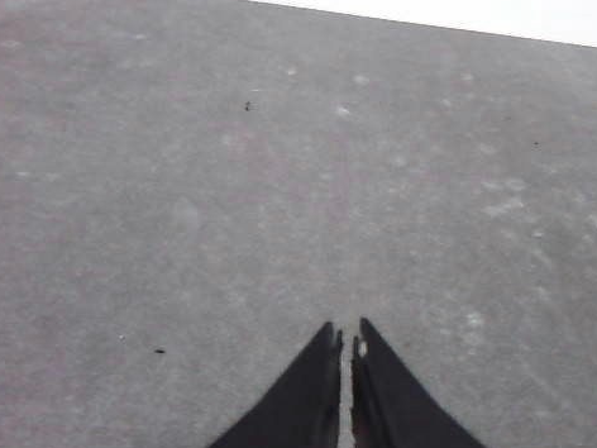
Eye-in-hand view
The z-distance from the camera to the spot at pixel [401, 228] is 34.8 centimetres.
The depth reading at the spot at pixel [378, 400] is 9.0 centimetres.
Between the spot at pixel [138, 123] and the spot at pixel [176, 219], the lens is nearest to the spot at pixel [176, 219].
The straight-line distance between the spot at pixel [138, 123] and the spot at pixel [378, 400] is 36.6 centimetres.
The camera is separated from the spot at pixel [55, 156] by 37.5 centimetres.
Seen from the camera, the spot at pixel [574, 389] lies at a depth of 26.0 centimetres.
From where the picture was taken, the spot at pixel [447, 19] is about 67.6 centimetres away.
